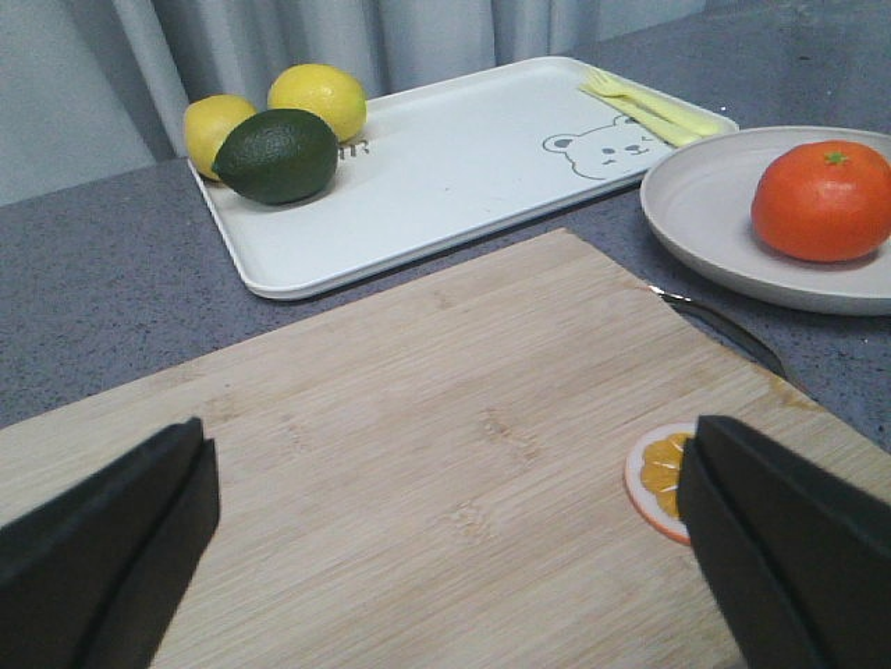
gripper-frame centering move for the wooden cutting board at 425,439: Left: 1 centimeter, down: 8 centimeters.
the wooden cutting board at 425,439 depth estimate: 29 centimeters.
